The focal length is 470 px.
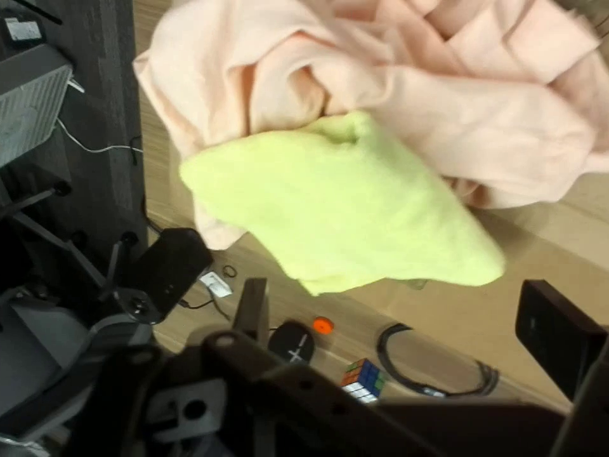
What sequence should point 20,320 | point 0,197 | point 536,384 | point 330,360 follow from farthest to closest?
point 0,197 > point 20,320 > point 330,360 > point 536,384

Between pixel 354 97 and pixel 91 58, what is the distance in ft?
6.291

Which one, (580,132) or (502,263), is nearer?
(580,132)

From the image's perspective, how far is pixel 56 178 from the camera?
8.064 ft

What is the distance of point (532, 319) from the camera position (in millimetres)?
151

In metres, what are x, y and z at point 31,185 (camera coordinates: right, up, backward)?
(-1.523, 0.239, -2.606)

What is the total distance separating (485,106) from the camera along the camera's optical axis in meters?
0.225

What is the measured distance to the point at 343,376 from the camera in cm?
101.2

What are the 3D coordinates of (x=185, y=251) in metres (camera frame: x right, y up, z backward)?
(-0.228, -0.043, -0.892)

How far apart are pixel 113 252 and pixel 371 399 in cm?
196.2

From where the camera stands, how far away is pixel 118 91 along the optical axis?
6.120 feet

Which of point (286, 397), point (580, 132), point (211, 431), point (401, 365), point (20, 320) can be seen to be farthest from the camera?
point (20, 320)

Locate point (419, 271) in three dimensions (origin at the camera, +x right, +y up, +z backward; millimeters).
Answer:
(74, -28, -299)

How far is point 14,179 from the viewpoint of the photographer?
8.653 ft

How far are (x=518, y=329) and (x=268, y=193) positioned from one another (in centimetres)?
17.8

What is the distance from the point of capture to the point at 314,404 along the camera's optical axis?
85 mm

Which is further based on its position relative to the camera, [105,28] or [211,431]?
[105,28]

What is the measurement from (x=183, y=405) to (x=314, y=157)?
0.547 feet

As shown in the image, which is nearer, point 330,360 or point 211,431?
point 211,431

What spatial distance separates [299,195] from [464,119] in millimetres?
103

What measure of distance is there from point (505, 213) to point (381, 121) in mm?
138

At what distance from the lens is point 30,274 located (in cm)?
313.8

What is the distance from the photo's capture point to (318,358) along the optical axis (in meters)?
1.010
